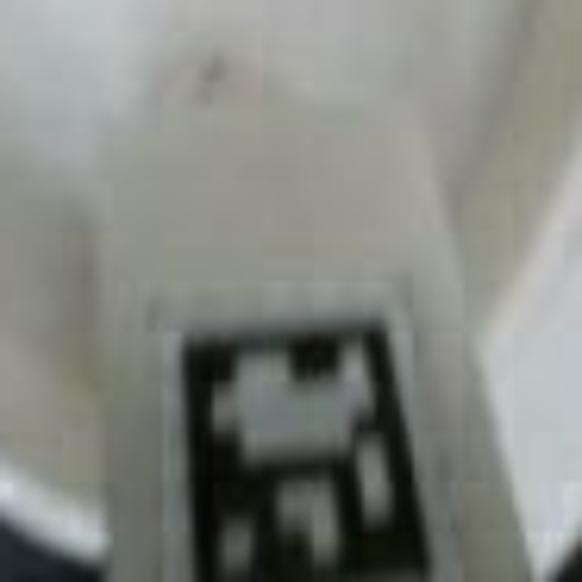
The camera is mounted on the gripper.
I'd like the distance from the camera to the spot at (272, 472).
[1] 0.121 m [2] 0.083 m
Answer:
2
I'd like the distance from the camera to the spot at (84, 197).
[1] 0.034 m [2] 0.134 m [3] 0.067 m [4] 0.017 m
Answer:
2
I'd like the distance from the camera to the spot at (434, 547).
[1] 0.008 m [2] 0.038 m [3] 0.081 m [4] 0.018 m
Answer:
3
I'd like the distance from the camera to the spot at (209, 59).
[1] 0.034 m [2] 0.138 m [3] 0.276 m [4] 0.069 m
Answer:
2
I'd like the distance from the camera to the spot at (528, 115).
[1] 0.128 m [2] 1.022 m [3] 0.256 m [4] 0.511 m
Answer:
1
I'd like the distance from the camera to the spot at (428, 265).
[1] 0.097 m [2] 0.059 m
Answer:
1
